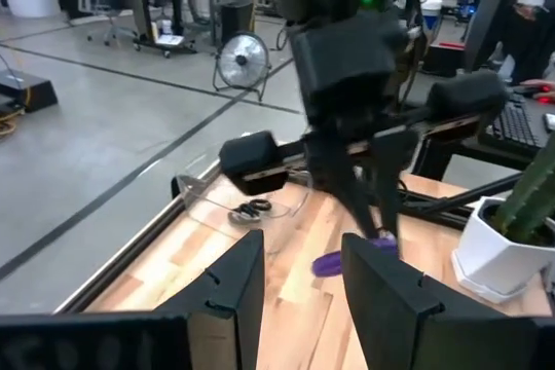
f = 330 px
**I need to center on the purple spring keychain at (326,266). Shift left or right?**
Right.

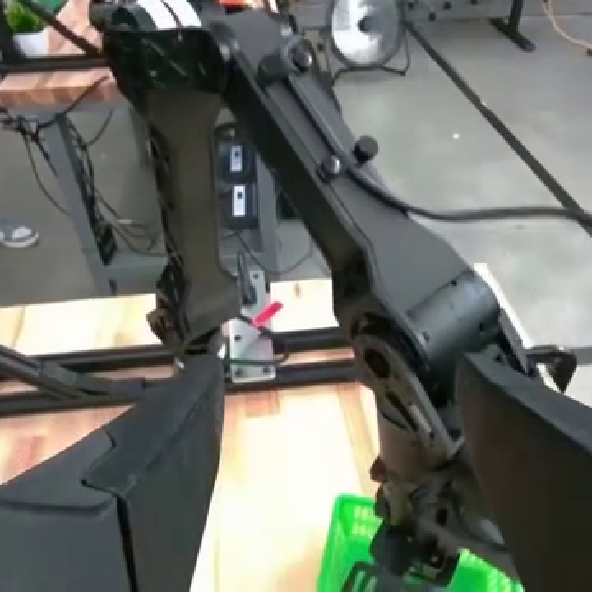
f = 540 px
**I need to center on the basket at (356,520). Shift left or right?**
Right.

